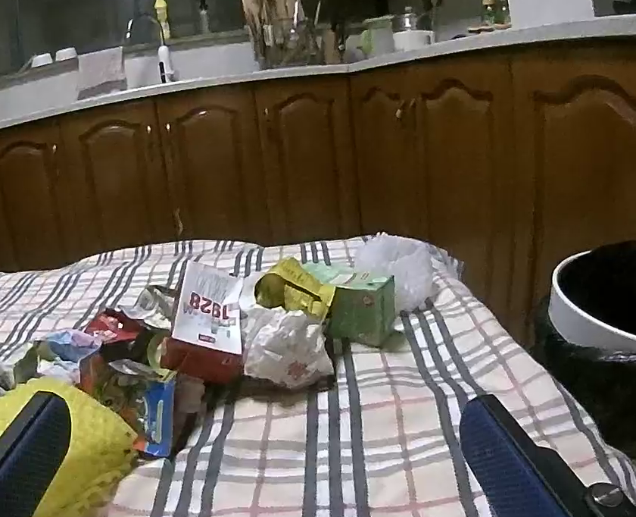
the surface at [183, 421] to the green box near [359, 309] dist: 0.5 feet
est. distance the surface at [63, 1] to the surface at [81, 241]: 4.5 feet
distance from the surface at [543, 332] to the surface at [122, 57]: 6.9 feet
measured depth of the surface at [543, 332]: 1.1 feet
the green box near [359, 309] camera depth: 1.2 feet
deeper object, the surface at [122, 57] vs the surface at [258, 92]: the surface at [122, 57]
